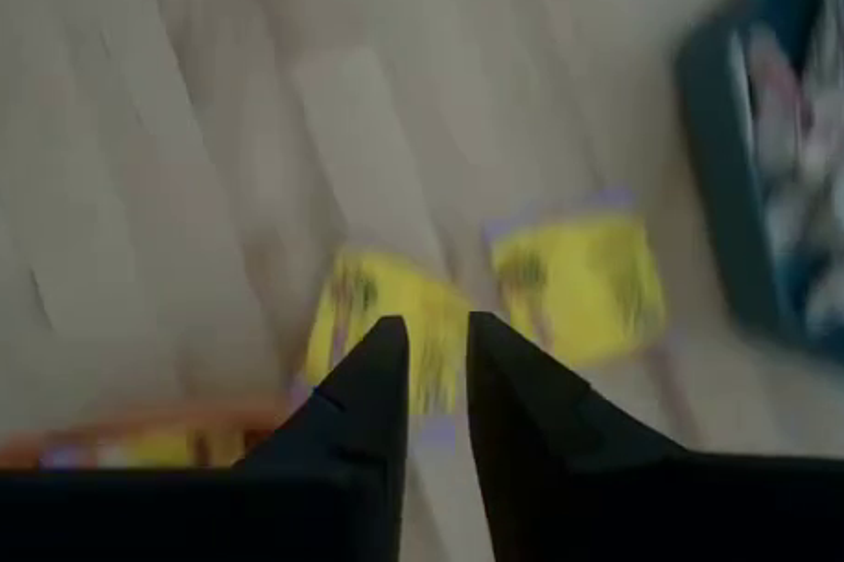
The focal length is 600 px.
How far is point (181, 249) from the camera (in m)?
0.281
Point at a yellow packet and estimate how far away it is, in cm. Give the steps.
Pixel: (574, 264)
Opposite edges: (508, 309), (657, 269)
Size in the image = √((657 − 508)² + (309 − 269)²) = 154 px
Physical size ≈ 7.8 cm
Distance = focal length × physical size / size in the image = 600 × 7.8 / 154 = 30.4 cm
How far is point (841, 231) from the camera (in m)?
0.280
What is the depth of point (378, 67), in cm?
29.4
